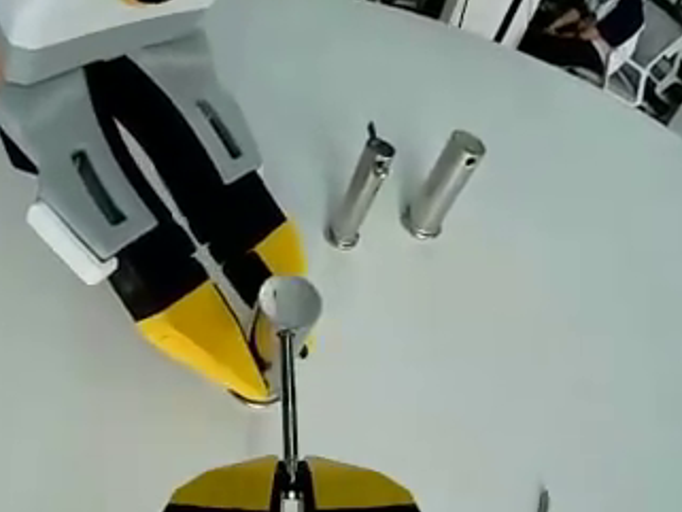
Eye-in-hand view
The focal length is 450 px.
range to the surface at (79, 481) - 130 millimetres.
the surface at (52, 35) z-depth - 86 millimetres.
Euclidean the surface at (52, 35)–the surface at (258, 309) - 98 millimetres.
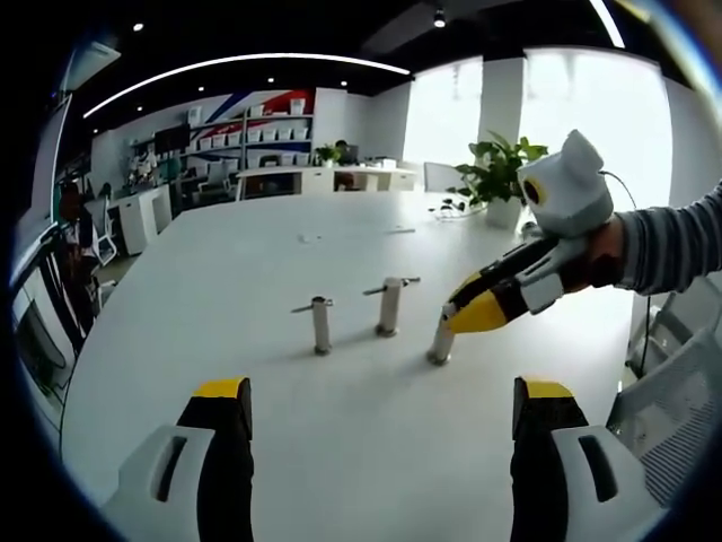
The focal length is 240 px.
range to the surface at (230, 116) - 3443 millimetres.
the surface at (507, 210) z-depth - 757 millimetres.
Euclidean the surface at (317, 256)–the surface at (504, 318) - 340 millimetres.
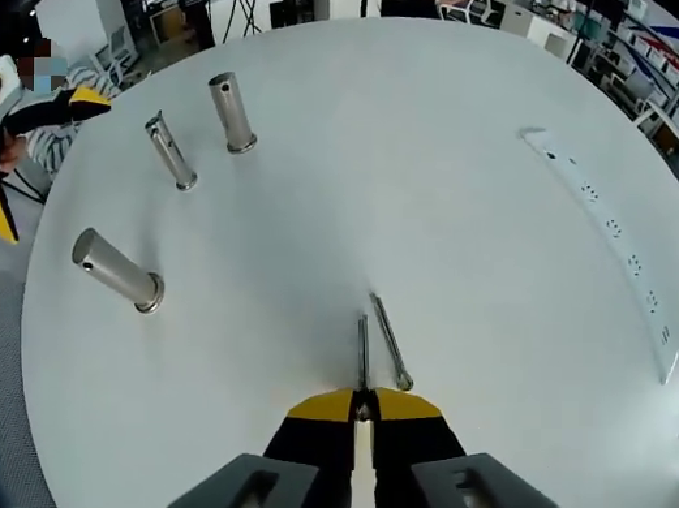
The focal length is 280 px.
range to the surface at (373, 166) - 193 millimetres.
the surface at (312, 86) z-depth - 255 millimetres.
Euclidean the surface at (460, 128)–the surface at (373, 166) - 105 millimetres.
